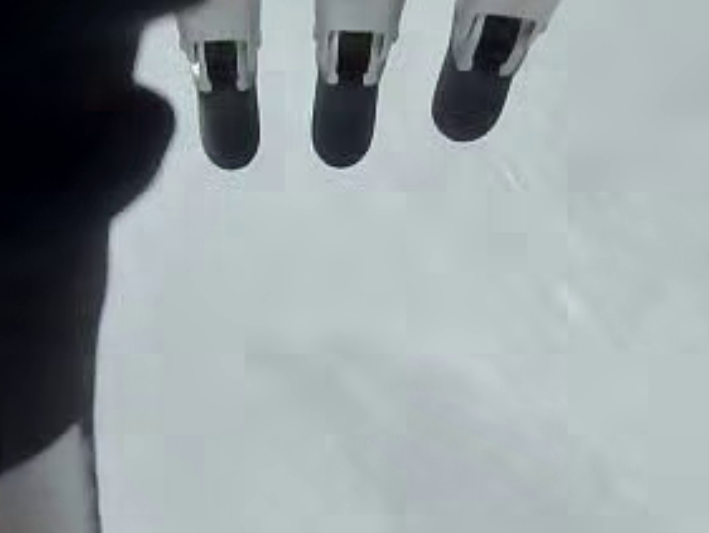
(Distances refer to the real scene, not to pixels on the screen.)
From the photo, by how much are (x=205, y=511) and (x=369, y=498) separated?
0.182 feet

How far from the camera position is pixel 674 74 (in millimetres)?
461

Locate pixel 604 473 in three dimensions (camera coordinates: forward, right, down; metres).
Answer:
(0.294, 0.091, 0.077)

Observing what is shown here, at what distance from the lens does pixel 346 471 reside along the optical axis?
9.04 inches

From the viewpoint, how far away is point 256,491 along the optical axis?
20.9 centimetres

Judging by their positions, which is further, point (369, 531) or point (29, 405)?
point (369, 531)

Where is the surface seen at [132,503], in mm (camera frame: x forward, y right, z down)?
(187, -57, 61)

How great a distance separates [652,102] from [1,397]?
1.402 feet

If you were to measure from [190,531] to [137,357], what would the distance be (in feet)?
0.164

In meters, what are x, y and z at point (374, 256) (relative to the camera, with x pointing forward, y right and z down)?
(0.275, 0.006, -0.004)

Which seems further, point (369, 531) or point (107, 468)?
point (369, 531)

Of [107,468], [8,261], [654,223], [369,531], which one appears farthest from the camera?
[654,223]

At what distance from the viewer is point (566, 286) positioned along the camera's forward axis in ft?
1.079

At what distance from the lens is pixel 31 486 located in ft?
0.201

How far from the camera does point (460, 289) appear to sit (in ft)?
0.961

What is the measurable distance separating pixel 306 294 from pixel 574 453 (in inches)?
4.65

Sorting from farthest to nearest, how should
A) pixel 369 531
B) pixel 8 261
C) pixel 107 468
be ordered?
pixel 369 531 → pixel 107 468 → pixel 8 261

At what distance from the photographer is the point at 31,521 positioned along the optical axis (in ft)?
0.205

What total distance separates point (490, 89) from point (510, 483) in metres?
0.159

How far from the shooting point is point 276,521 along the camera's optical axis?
0.209 meters

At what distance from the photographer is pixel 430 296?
28.3cm

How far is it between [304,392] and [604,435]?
132mm
